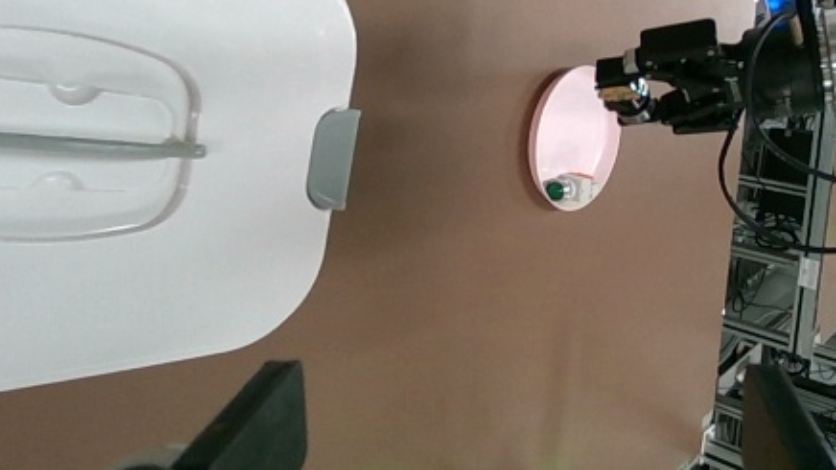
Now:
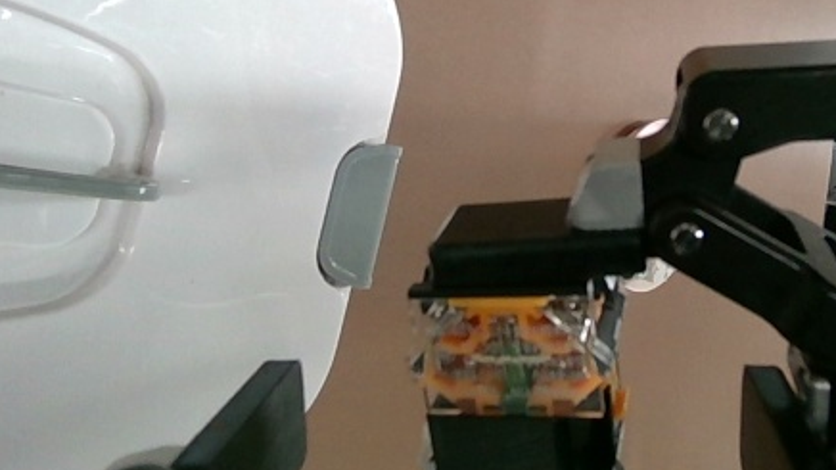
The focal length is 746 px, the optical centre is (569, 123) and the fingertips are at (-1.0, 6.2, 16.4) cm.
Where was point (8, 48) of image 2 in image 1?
[105, 68]
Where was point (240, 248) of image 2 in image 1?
[256, 185]
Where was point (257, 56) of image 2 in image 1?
[258, 57]
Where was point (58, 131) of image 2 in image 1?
[138, 117]
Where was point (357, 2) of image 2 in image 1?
[321, 12]
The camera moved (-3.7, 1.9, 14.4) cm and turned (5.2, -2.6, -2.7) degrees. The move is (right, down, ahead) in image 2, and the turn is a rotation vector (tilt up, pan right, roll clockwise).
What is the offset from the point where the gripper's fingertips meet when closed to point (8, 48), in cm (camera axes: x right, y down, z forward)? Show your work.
Match in image 1: (105, 68)
Lens distortion: small
Corrected for the turn = (105, 68) rotated by (-5.2, 2.6, 2.7) degrees = (154, 116)
Parallax in x = 154 - 8 = 146 px
Pixels from centre = 154 - 569 = -415 px
Depth = (focal length * move right - pixels from centre * move ahead) / parallax = (746 * (-3.7) - (-415) * 14.4) / 146 = (-2760.2 - (-5976)) / 146 = 3215.8 / 146 = 22.0 cm
Right of the camera: about -16.7 cm
Down from the camera: about -2.2 cm
Offset = (right, down, depth) - fingertips = (-16.7, -2.2, 22.0) - (-1.0, 6.2, 16.4) = (-15.7, -8.4, 5.6) cm
Between the fingers? no
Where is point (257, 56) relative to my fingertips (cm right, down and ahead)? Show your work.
Match in image 1: (258, 57)
Lens distortion: small
Corrected for the turn = (258, 57) rotated by (-5.2, 2.6, 2.7) degrees = (300, 112)
Parallax in y = 112 - 56 = 56 px
Pixels from centre = 112 - 123 = -11 px
Depth = (focal length * move down - pixels from centre * move ahead) / parallax = (746 * 1.9 - (-11) * 14.4) / 56 = (1417.4 - (-158.4)) / 56 = 1575.8 / 56 = 28.1 cm
Right of the camera = (x - centre x) * depth / focal length = (257 - 569) * 28.1 / 746 = -11.8 cm
Down from the camera = (y - centre y) * depth / focal length = (56 - 123) * 28.1 / 746 = -2.5 cm
Offset = (right, down, depth) - fingertips = (-11.8, -2.5, 28.1) - (-1.0, 6.2, 16.4) = (-10.8, -8.7, 11.7) cm
Between the fingers? no
